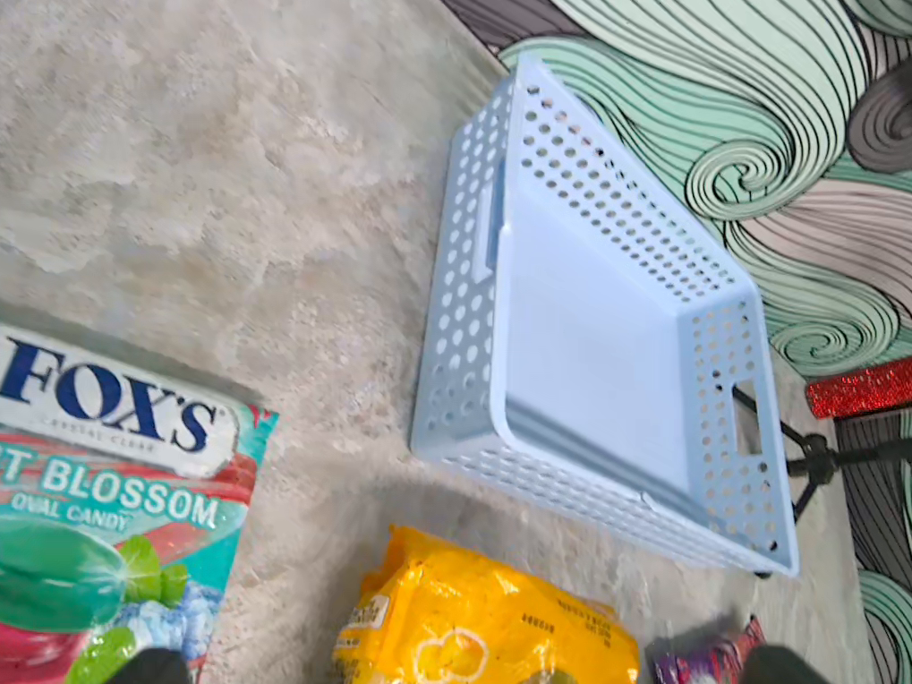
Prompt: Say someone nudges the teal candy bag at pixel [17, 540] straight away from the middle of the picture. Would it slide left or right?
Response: left

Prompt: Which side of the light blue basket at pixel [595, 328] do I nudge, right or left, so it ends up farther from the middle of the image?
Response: left

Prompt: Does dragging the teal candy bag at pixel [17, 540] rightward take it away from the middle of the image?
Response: no

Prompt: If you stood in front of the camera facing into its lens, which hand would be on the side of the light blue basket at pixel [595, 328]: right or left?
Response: left

